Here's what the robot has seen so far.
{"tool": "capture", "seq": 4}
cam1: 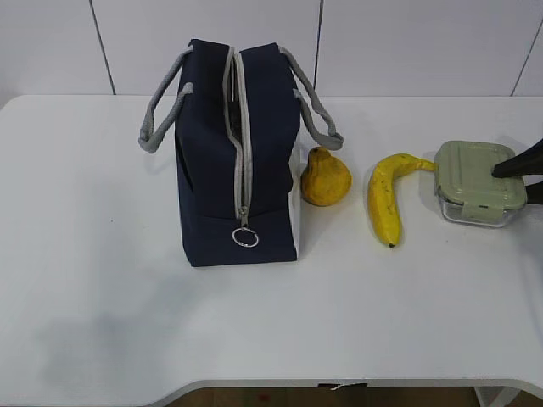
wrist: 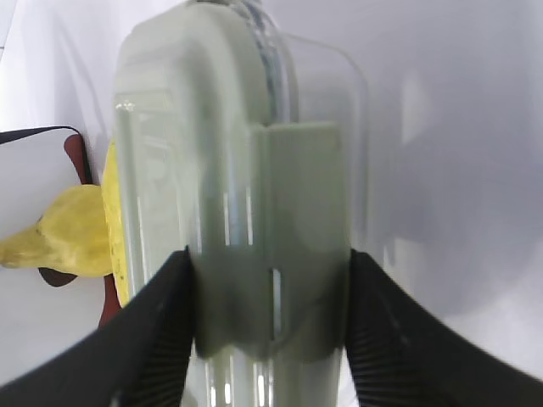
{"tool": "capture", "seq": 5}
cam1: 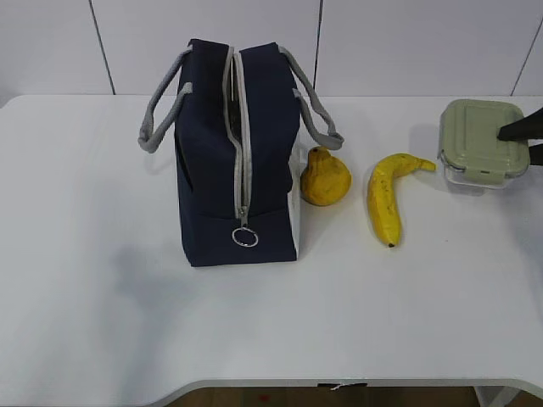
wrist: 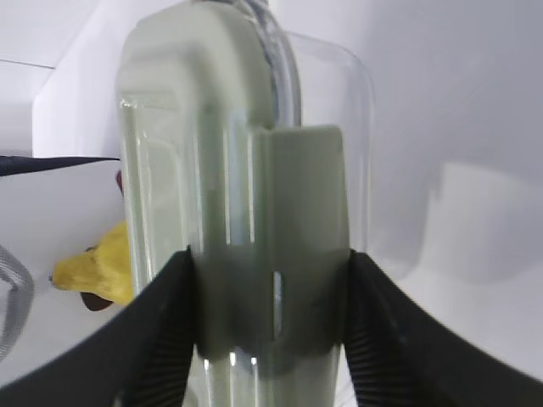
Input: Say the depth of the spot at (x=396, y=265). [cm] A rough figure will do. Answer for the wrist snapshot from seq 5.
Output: The spot at (x=396, y=265) sits about 19 centimeters away.
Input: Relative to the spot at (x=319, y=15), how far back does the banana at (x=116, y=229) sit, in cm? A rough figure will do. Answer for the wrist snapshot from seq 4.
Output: Roughly 10 centimeters farther from the camera.
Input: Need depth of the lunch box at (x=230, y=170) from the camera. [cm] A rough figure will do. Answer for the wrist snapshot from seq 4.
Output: Maybe 10 centimeters.
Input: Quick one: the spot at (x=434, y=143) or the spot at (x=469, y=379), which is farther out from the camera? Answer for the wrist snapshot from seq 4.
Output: Farther: the spot at (x=434, y=143)
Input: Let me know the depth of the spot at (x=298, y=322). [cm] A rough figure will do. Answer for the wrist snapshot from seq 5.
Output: Close to 10 centimeters.
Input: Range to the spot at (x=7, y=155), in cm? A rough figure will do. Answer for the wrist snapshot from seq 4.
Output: 35 centimeters, roughly.
